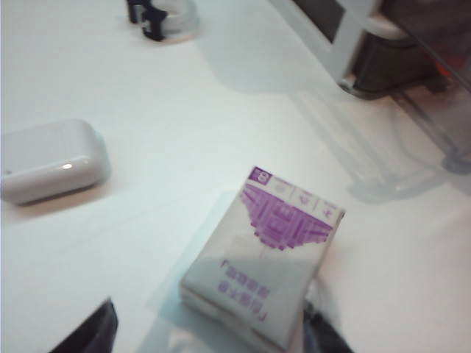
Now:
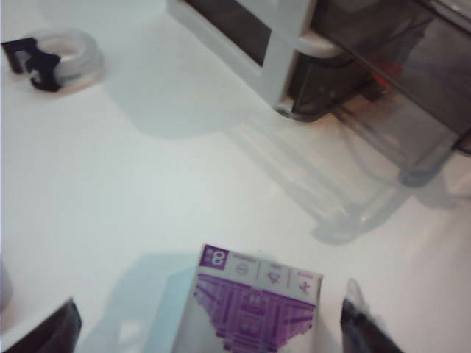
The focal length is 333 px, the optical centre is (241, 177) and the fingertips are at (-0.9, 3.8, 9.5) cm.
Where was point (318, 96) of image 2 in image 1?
[379, 77]
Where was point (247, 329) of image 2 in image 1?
[274, 227]
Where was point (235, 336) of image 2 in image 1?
[264, 229]
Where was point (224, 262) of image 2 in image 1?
[267, 181]
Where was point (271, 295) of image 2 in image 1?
[299, 211]
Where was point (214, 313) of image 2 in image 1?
[252, 210]
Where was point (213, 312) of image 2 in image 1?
[252, 210]
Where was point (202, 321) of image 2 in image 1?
[242, 213]
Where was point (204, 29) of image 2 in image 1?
[288, 7]
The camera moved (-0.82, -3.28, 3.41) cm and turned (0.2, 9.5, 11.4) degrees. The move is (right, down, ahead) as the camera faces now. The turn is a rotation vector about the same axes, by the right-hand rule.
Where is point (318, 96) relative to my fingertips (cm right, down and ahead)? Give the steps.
Same point in image 1: (379, 77)
Lens distortion: small
With the camera's turn undone = (379, 77) rotated by (-0.2, -9.5, -11.4) degrees = (297, 64)
Disparity in y = 64 - 96 = -32 px
Pixels from centre = 64 - 177 = -113 px
Depth = (focal length × move down - pixels from centre × move ahead) / disparity = (333 × (-3.28) - (-113) × 3.41) / (-32) = (-1092.24 - (-385.33)) / (-32) = -706.91 / (-32) = 22.1 cm
Right of the camera = (x - centre x) × depth / focal length = (318 - 241) × 22.1 / 333 = 5.1 cm
Down from the camera = (y - centre y) × depth / focal length = (96 - 177) × 22.1 / 333 = -5.4 cm
Offset = (right, down, depth) - fingertips = (5.1, -5.4, 22.1) - (-0.9, 3.8, 9.5) = (6.0, -9.2, 12.6) cm
If I closed now, would that point be between the fingertips? no
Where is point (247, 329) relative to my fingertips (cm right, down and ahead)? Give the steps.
Same point in image 1: (274, 227)
Lens distortion: small
With the camera's turn undone = (274, 227) rotated by (-0.2, -9.5, -11.4) degrees = (228, 226)
Disparity in y = 226 - 329 = -103 px
Pixels from centre = 226 - 177 = 49 px
Depth = (focal length × move down - pixels from centre × move ahead) / disparity = (333 × (-3.28) - 49 × 3.41) / (-103) = (-1092.24 - 167.09) / (-103) = -1259.33 / (-103) = 12.2 cm
Right of the camera = (x - centre x) × depth / focal length = (247 - 241) × 12.2 / 333 = 0.2 cm
Down from the camera = (y - centre y) × depth / focal length = (329 - 177) × 12.2 / 333 = 5.6 cm
Offset = (right, down, depth) - fingertips = (0.2, 5.6, 12.2) - (-0.9, 3.8, 9.5) = (1.1, 1.8, 2.7) cm
If I closed now, would that point be between the fingertips? no
